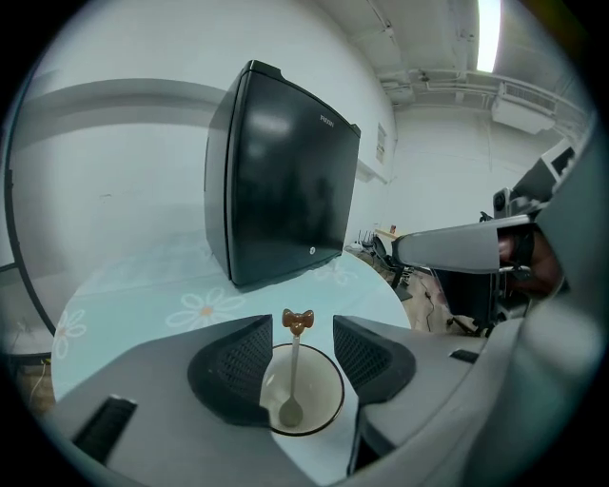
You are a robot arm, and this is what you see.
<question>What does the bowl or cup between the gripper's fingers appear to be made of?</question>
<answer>Ceramic or enamelled metal</answer>
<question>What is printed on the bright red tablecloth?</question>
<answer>The table covering is not red but pale blue, and it is printed with flowers.</answer>
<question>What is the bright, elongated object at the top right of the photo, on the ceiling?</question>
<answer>A ceiling light</answer>
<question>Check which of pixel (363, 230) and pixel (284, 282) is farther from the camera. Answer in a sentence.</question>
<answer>Pixel (363, 230) is further away.</answer>
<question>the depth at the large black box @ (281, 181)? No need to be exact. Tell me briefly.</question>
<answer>27 cm.</answer>
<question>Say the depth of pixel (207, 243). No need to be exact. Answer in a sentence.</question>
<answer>The camera is 54 cm from pixel (207, 243).</answer>
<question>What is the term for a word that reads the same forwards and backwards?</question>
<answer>A palindrome</answer>
